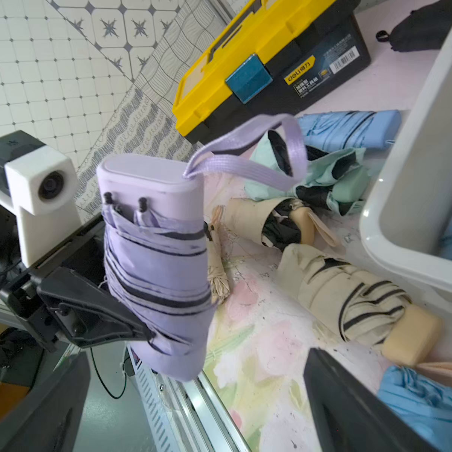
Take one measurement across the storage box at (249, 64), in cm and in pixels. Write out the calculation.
Physical size ≈ 34.3 cm
Endpoints: (177, 88), (358, 29)
Size in pixels = √((358 - 177)² + (88 - 29)²) = 190 px
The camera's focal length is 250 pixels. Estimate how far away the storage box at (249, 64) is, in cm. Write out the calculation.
Distance from the camera = focal length × physical size / size in pixels = 250 × 34.3 / 190 = 45.1 cm
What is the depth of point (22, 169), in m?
0.14
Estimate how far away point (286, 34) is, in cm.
39.5
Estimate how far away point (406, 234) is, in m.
0.18
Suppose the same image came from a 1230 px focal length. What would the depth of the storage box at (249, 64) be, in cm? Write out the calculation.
Distance from the camera = focal length × physical size / size in pixels = 1230 × 34.3 / 190 = 222.0 cm
